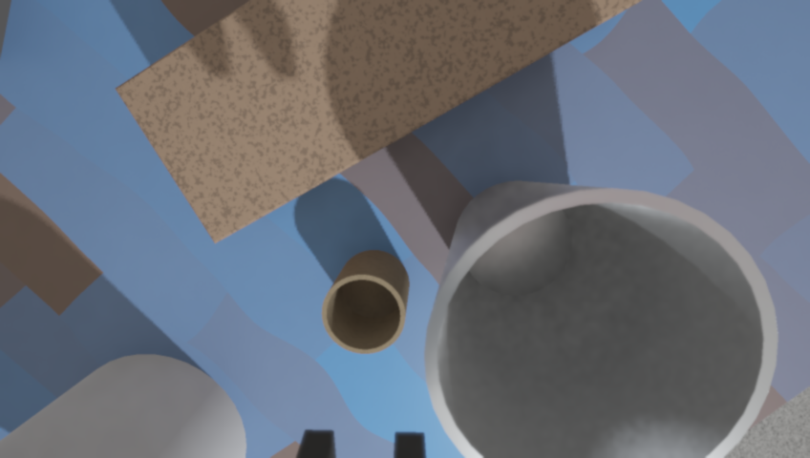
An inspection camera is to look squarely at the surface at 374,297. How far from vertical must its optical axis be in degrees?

0°.

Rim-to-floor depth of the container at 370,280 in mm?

32 mm.

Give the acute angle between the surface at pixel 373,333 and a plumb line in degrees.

0°.

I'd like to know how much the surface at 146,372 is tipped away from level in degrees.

90°.

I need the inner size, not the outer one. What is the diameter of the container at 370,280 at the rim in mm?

29 mm.

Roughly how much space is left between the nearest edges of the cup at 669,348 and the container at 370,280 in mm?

19 mm.

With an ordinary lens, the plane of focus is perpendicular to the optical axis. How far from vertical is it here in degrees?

77°.

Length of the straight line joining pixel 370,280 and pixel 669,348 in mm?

101 mm.

